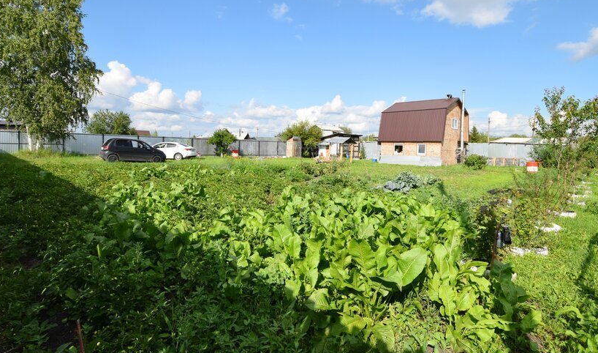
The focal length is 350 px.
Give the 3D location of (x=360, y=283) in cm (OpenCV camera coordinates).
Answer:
(52, 90, 289)

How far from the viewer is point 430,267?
10.3 feet

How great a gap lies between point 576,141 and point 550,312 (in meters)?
6.95

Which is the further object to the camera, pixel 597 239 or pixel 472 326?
pixel 597 239

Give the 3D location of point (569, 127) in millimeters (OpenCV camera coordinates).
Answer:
(6460, -1176, 8101)

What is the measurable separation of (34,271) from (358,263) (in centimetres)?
282

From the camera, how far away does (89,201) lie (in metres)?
5.79

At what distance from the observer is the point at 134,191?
6.27 metres

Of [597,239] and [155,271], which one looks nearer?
[155,271]

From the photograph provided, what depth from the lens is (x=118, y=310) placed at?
261 centimetres

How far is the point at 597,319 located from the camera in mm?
2917

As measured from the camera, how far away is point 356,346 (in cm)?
253

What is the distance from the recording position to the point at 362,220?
169 inches

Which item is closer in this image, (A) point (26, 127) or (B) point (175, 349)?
(B) point (175, 349)

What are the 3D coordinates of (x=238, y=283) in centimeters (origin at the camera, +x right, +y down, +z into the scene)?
(-49, 88, 285)

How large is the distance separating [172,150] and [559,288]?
26022 mm

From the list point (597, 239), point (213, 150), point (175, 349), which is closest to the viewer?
point (175, 349)

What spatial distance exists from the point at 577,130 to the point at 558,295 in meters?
6.42

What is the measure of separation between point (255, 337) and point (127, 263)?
4.30 ft

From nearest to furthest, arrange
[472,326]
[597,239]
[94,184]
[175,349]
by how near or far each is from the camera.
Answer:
[175,349] → [472,326] → [597,239] → [94,184]

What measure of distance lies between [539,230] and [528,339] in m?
3.16

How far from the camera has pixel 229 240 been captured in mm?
3461

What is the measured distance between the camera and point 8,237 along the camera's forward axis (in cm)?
392
